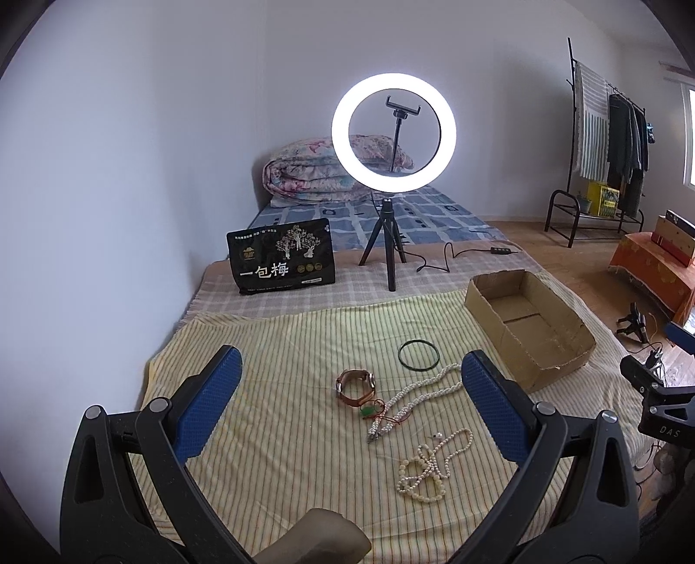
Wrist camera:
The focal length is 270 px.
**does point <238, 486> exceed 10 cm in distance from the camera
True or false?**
true

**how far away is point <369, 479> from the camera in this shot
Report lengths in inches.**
9.7 in

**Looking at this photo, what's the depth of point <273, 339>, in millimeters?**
459 mm

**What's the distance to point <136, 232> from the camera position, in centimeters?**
37.5 cm

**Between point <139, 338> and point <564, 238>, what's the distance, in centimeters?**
248.8 cm

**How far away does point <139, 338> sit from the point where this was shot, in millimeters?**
361 mm

